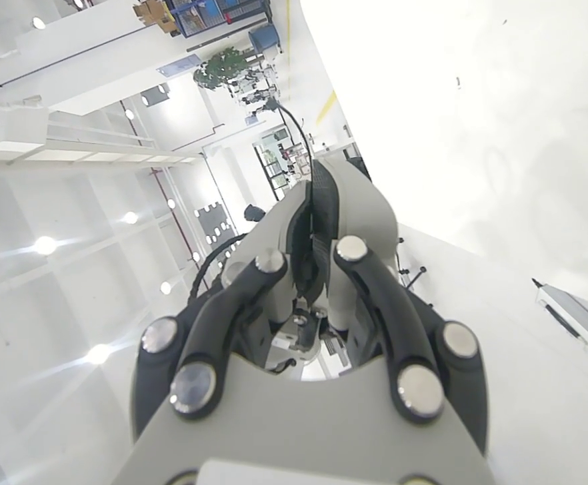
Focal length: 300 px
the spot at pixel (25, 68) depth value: 4.76 m
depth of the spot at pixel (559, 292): 1.25 m
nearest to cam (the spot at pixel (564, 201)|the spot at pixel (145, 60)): the spot at pixel (564, 201)
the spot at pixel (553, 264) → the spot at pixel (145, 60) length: 6.24 m
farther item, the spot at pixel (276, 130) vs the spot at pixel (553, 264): the spot at pixel (276, 130)
